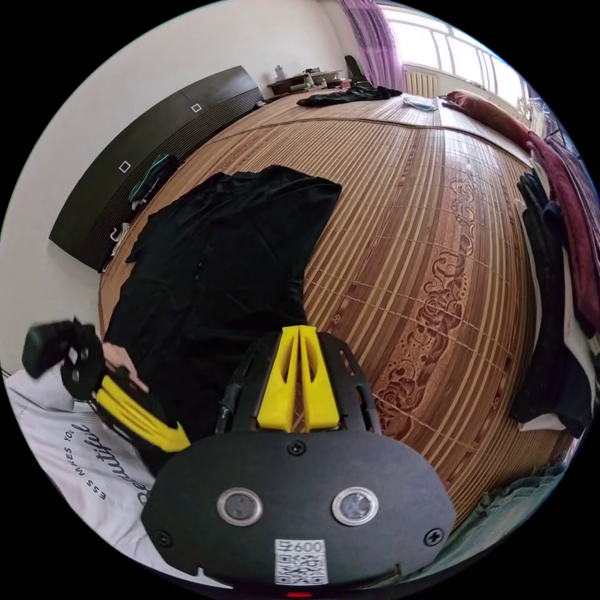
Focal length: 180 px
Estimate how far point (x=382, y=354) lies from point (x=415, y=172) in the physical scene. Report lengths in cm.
38.6
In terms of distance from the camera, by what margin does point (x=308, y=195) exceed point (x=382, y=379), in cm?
14.6
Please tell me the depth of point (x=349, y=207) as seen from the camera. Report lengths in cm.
29.1
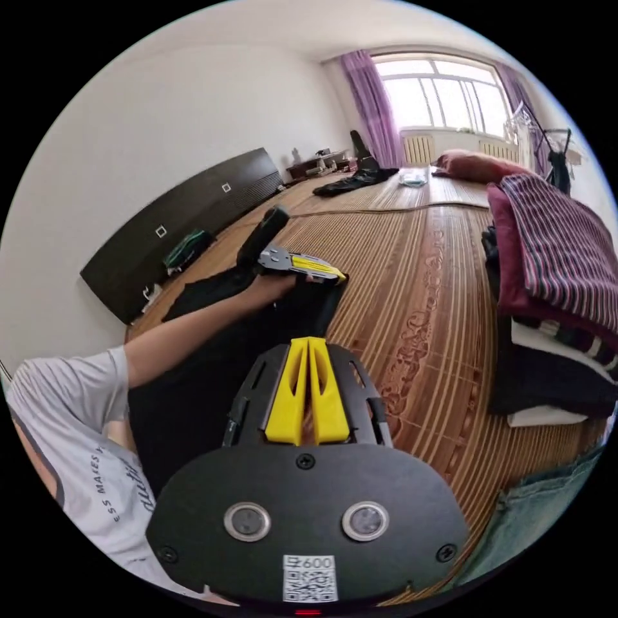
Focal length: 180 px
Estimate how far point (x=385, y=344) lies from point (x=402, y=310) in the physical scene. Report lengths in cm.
9.2
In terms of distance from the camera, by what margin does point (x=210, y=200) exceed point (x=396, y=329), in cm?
140.0
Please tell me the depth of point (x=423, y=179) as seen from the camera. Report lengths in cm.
86.5
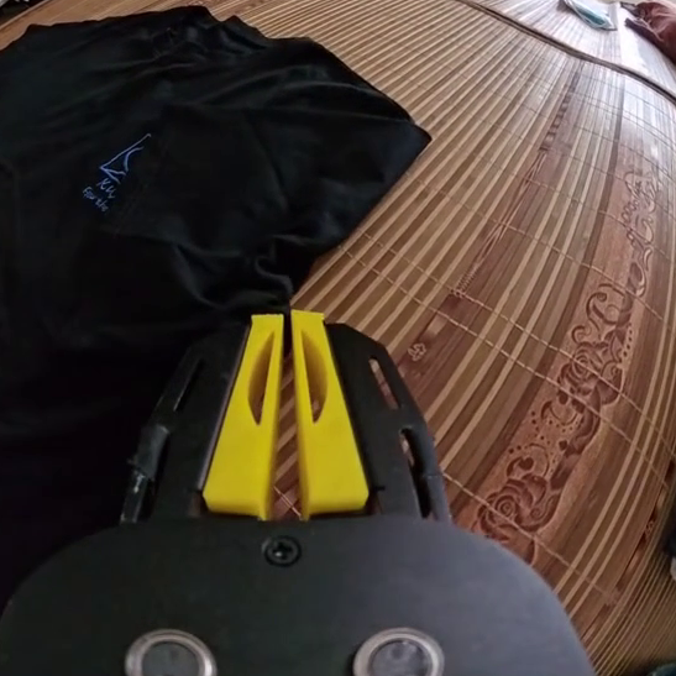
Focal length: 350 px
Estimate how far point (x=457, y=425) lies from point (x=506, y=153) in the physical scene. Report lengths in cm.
30.1
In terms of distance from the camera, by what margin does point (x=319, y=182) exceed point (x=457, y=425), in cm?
6.6
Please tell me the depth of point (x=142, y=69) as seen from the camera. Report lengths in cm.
36.2
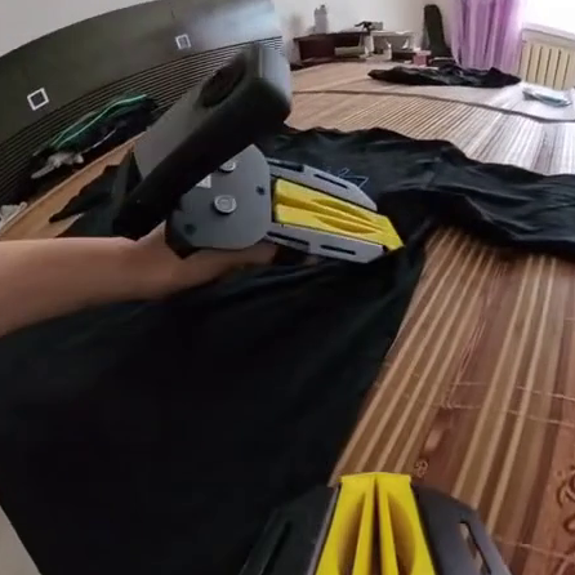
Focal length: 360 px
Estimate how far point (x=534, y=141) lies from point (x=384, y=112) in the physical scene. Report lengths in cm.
43.2
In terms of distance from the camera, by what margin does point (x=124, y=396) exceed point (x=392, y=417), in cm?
11.9
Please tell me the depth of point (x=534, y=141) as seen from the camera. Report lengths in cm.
77.3
